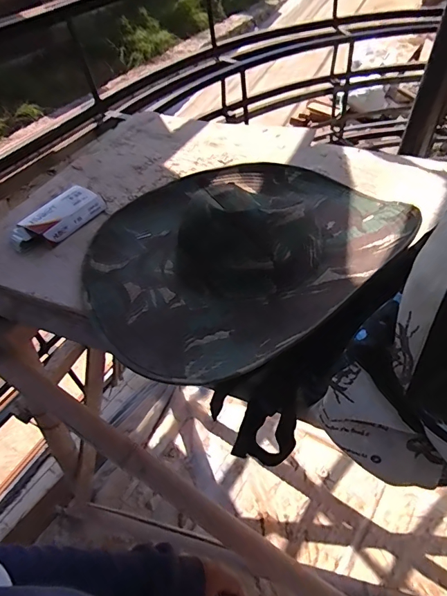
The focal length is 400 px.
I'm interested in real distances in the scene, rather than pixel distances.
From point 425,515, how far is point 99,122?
1.720 m

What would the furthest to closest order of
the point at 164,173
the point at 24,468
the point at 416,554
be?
the point at 24,468 > the point at 416,554 > the point at 164,173

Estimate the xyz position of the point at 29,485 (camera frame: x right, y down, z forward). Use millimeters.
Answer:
(-695, 673, 1429)

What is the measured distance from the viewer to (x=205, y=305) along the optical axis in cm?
51.0

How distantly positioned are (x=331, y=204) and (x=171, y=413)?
1.175m

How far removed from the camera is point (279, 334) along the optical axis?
44.9cm

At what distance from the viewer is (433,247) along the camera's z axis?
0.298m

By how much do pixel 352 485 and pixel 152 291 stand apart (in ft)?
3.880

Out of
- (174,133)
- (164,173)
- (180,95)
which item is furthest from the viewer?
(180,95)

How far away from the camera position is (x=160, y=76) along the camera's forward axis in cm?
156.5

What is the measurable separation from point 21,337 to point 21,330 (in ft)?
0.049

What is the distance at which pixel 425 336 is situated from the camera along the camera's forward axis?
0.942 feet

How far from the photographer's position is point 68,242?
611 mm

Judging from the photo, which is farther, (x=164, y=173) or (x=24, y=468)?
(x=24, y=468)

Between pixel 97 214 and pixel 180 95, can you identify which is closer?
pixel 97 214

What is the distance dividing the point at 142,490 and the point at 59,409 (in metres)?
0.831

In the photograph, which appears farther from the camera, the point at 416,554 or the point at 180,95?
the point at 180,95

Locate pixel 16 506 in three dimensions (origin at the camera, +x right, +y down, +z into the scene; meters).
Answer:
(-0.726, 0.734, 1.404)

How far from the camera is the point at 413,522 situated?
4.231ft

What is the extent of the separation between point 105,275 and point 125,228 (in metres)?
0.105

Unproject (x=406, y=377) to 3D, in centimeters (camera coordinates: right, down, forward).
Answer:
(14.0, 6.1, 30.4)

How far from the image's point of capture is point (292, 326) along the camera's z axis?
45.7 cm

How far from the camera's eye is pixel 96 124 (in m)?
1.391
